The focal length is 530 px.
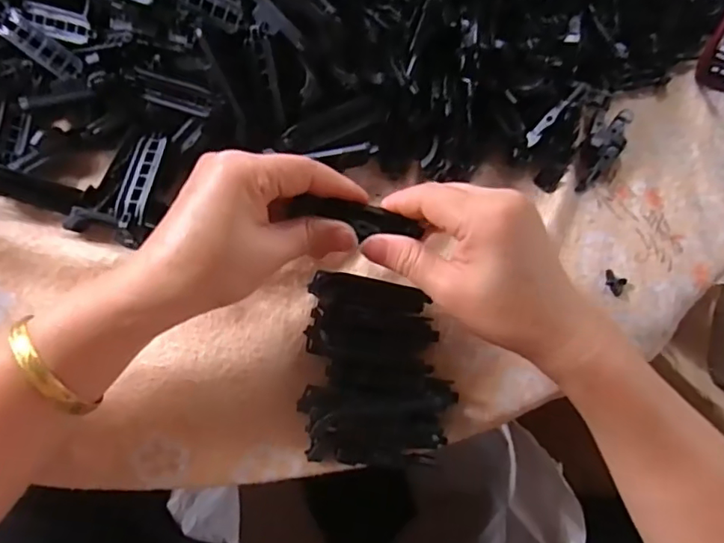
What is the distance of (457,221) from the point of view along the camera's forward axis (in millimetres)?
259

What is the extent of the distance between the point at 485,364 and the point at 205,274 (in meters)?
0.175

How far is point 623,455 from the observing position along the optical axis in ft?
0.931

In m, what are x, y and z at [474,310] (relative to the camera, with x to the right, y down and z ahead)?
(0.055, 0.019, 0.258)

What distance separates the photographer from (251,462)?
0.956ft

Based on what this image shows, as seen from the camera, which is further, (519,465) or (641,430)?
(519,465)

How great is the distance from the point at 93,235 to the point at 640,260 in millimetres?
360

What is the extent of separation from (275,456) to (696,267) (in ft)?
0.977

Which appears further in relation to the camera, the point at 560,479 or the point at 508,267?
the point at 560,479

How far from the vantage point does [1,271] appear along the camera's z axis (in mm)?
321

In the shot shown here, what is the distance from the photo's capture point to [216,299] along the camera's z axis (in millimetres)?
253

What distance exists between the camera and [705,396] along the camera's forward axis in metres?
0.485

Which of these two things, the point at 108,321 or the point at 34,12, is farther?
the point at 34,12

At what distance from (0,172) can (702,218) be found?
18.27 inches

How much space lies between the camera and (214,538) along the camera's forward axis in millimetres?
508

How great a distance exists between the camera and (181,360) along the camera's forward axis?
31.1 centimetres

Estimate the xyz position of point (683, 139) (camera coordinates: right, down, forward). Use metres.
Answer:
(0.239, -0.098, 0.394)

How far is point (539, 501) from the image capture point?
0.505 metres

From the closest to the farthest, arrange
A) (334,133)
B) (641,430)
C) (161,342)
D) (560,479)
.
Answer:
(641,430), (161,342), (334,133), (560,479)

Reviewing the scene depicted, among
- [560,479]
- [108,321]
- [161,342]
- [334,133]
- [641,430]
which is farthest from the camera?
[560,479]

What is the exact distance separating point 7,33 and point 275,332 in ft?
0.894

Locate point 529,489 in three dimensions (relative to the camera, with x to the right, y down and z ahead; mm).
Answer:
(163, 211, 513)

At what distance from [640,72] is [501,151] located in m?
0.146
